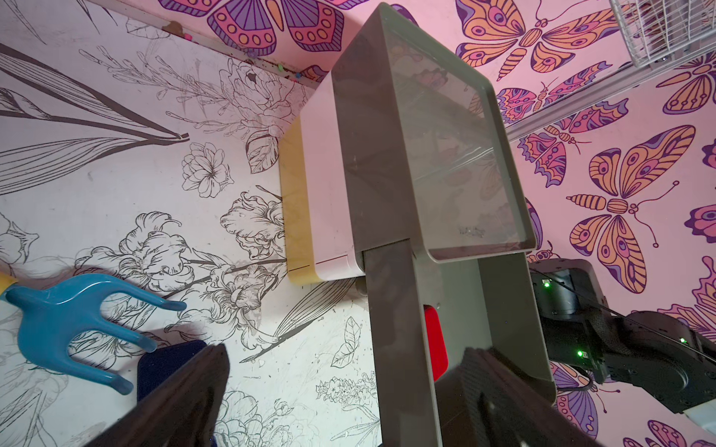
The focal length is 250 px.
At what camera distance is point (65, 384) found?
0.661 ft

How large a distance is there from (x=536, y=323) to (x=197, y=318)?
350 mm

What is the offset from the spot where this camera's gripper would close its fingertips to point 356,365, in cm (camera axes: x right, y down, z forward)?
(1.4, 14.4, 26.0)

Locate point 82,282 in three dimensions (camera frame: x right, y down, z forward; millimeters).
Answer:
(-225, 51, 214)

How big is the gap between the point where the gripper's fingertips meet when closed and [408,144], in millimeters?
147

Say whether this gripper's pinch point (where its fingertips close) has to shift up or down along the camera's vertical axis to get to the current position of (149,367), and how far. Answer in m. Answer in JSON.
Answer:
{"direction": "down", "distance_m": 0.071}

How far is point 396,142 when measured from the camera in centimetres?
18.2

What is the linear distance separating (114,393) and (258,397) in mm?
127

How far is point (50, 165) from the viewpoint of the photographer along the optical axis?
0.744 ft

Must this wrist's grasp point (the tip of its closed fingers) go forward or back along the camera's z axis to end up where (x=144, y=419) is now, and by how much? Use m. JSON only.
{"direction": "back", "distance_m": 0.038}

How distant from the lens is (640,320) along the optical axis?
11.24 inches

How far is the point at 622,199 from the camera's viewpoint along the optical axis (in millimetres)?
566

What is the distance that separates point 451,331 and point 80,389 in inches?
12.98

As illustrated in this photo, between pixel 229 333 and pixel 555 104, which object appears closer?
pixel 229 333

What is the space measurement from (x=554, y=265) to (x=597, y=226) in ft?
1.464

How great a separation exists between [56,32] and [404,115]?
1.168ft

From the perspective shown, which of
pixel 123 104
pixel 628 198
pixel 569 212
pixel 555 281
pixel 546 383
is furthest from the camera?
pixel 569 212

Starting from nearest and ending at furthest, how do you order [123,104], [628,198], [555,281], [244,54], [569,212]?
[123,104]
[555,281]
[244,54]
[628,198]
[569,212]

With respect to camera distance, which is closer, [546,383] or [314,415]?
[546,383]

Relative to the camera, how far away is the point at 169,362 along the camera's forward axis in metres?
0.226

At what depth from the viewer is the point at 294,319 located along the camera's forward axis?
1.052ft

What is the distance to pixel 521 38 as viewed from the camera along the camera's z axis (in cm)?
44.8

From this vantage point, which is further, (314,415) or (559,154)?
(559,154)

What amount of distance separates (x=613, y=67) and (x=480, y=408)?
804mm

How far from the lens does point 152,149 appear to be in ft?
0.904

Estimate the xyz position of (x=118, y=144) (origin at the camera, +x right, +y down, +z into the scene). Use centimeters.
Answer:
(-23.6, -7.2, 25.9)

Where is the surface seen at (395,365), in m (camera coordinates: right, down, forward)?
(0.035, 0.097, 0.178)
